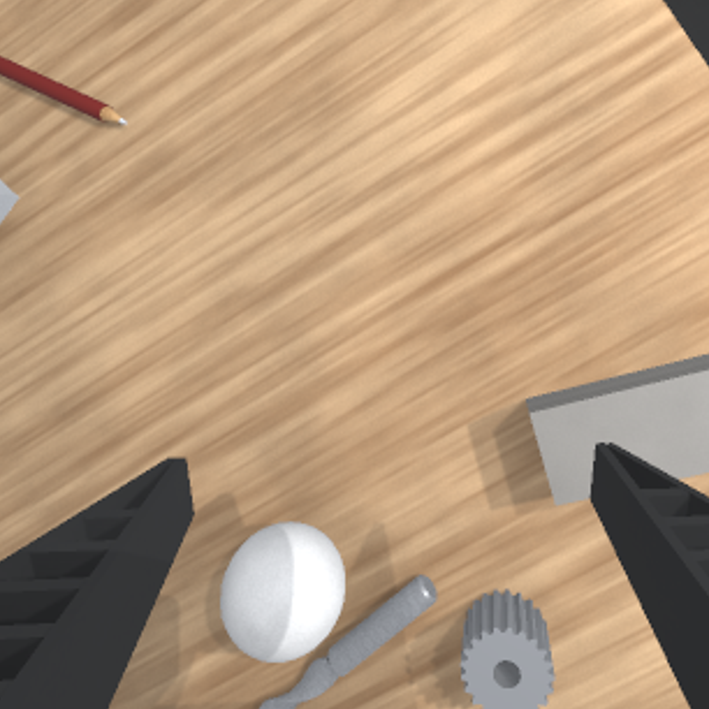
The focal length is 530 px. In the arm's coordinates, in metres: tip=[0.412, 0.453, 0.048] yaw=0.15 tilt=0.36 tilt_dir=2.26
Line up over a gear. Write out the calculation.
Gear: at (513, 640)
Going straight down, the gripper lands at: (448, 375)
Gap right in the picture ≈ 0.022 m
Gap up in the picture ≈ -0.083 m
Picture right, in the arm's axes = (cos(yaw), sin(yaw)) = (cos(0.15), sin(0.15)) = (0.989, 0.149)
Picture up, in the arm's axes = (-sin(yaw), cos(yaw)) = (-0.149, 0.989)
Move = gap right * picture right + gap up * picture up = 0.022 * (0.989, 0.149) + (-0.083) * (-0.149, 0.989) = (0.034, -0.079) m
New position = tip + move = (0.412, 0.453) + (0.034, -0.079) = (0.446, 0.374) m
Length of the move = sqrt(0.034^2 + (-0.079)^2) = 0.086 m
Already lined up (within 0.02 m)? 0.086 >= 0.02, so no
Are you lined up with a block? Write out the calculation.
Block: at (670, 418)
Going straight down, the gripper lands at: (448, 375)
Gap right in the picture ≈ 0.073 m
Gap up in the picture ≈ -0.009 m
Picture right, in the arm's axes = (cos(yaw), sin(yaw)) = (cos(0.15), sin(0.15)) = (0.989, 0.149)
Picture up, in the arm's axes = (-sin(yaw), cos(yaw)) = (-0.149, 0.989)
Move = gap right * picture right + gap up * picture up = 0.073 * (0.989, 0.149) + (-0.009) * (-0.149, 0.989) = (0.074, 0.002) m
New position = tip + move = (0.412, 0.453) + (0.074, 0.002) = (0.486, 0.455) m
Length of the move = sqrt(0.074^2 + 0.002^2) = 0.074 m
Lined up (within 0.02 m)? 0.074 >= 0.02, so no
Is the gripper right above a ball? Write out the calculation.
Ball: at (283, 591)
Going straight down, the gripper lands at: (448, 375)
Gap right in the picture ≈ -0.050 m
Gap up in the picture ≈ -0.062 m
Picture right, in the arm's axes = (cos(yaw), sin(yaw)) = (cos(0.15), sin(0.15)) = (0.989, 0.149)
Picture up, in the arm's axes = (-sin(yaw), cos(yaw)) = (-0.149, 0.989)
Move = gap right * picture right + gap up * picture up = -0.050 * (0.989, 0.149) + (-0.062) * (-0.149, 0.989) = (-0.040, -0.069) m
New position = tip + move = (0.412, 0.453) + (-0.040, -0.069) = (0.372, 0.384) m
Length of the move = sqrt((-0.040)^2 + (-0.069)^2) = 0.080 m
Lined up (within 0.02 m)? 0.080 >= 0.02, so no
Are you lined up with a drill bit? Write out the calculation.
Drill bit: at (353, 649)
Going straight down, the gripper lands at: (448, 375)
Gap right in the picture ≈ -0.036 m
Gap up in the picture ≈ -0.099 m
Picture right, in the arm's axes = (cos(yaw), sin(yaw)) = (cos(0.15), sin(0.15)) = (0.989, 0.149)
Picture up, in the arm's axes = (-sin(yaw), cos(yaw)) = (-0.149, 0.989)
Move = gap right * picture right + gap up * picture up = -0.036 * (0.989, 0.149) + (-0.099) * (-0.149, 0.989) = (-0.021, -0.103) m
New position = tip + move = (0.412, 0.453) + (-0.021, -0.103) = (0.391, 0.350) m
Length of the move = sqrt((-0.021)^2 + (-0.103)^2) = 0.105 m
Lined up (within 0.02 m)? 0.105 >= 0.02, so no
